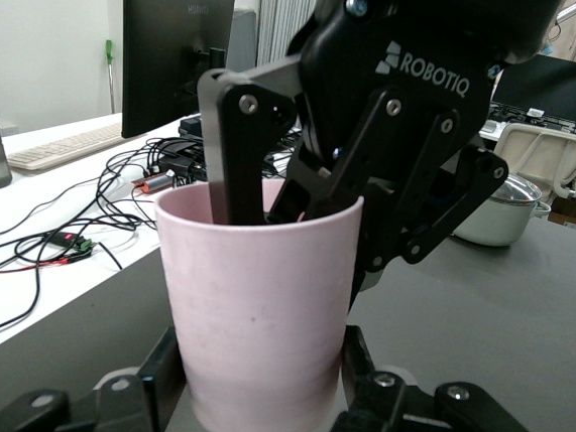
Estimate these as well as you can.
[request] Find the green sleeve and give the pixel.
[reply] I can't see the green sleeve here.
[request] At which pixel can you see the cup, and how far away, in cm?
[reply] (261, 301), 10.3 cm
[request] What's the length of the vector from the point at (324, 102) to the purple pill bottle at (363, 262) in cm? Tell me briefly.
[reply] I can't answer that: there isn't a purple pill bottle in the photo.
